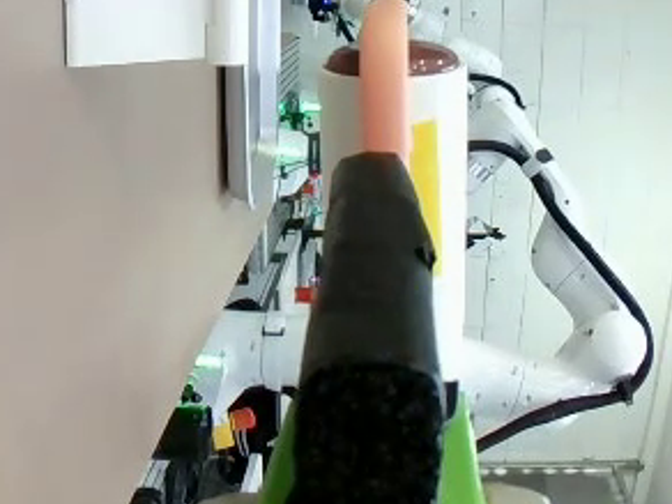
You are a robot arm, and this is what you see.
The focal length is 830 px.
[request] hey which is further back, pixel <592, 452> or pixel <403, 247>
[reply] Pixel <592, 452>
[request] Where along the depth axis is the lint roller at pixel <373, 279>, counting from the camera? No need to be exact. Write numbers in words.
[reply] Twelve centimetres
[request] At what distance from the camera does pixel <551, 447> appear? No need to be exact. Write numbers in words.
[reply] Four hundred sixty-five centimetres
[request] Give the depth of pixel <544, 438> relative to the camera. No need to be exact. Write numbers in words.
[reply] Four hundred sixty-three centimetres
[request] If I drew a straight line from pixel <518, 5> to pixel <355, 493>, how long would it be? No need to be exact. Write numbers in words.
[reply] Four hundred one centimetres
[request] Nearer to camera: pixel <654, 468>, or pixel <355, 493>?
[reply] Pixel <355, 493>
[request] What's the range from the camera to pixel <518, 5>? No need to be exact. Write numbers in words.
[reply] Three hundred eighty-two centimetres
